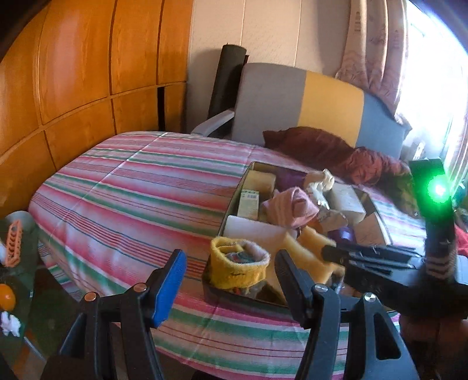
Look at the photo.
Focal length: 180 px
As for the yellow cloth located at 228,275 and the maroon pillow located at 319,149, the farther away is the maroon pillow.
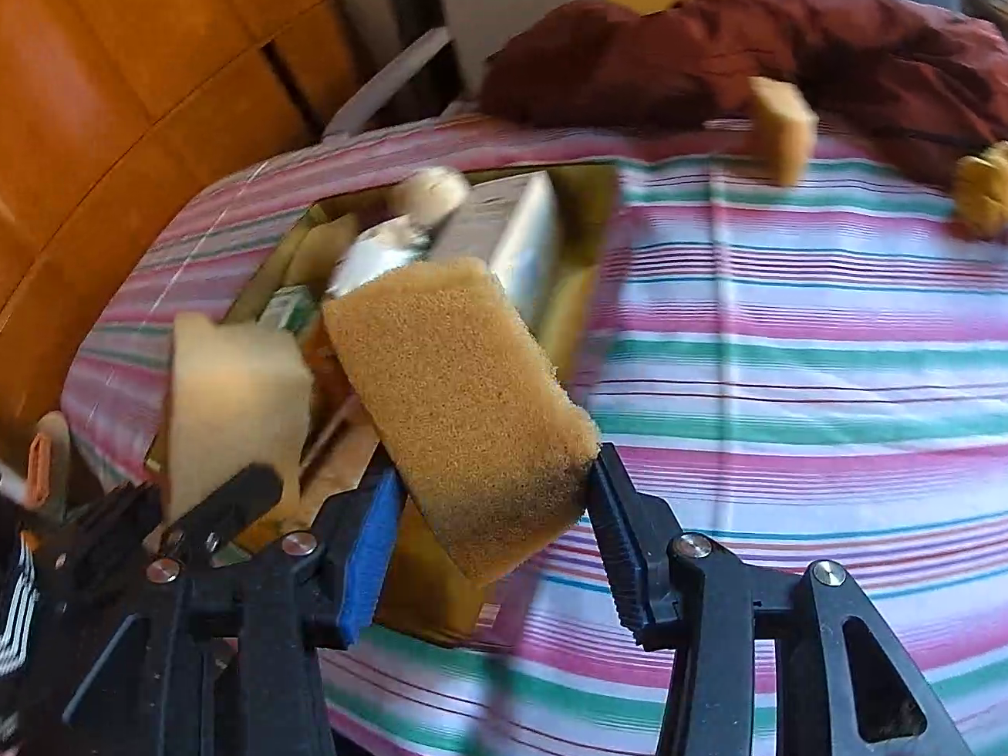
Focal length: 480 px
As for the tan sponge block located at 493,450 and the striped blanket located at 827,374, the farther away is the striped blanket.
